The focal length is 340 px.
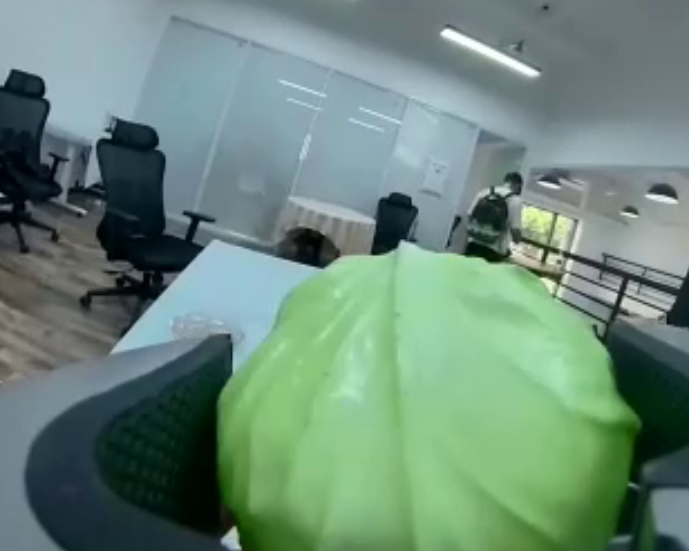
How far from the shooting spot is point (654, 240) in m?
3.420

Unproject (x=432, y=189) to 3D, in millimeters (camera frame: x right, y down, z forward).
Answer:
(1151, -1110, 4243)

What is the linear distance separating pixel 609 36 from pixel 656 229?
8.801ft

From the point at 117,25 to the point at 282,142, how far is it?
2222 mm

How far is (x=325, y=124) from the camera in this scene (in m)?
3.841

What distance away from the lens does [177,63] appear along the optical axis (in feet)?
11.197

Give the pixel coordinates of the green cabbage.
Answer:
(423, 471)

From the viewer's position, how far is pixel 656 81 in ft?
7.008

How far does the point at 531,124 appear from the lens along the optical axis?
4094 millimetres

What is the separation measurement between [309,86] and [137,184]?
8.352 ft

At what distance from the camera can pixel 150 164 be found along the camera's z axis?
206.7cm

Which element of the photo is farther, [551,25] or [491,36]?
[491,36]

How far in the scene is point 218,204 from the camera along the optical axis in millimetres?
3989

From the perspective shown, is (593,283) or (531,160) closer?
(593,283)

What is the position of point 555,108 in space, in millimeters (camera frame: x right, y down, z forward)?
(2955, -2238, 3736)

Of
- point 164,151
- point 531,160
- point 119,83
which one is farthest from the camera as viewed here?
point 531,160

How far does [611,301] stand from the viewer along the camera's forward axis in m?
3.253

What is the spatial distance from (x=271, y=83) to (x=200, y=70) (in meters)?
0.888
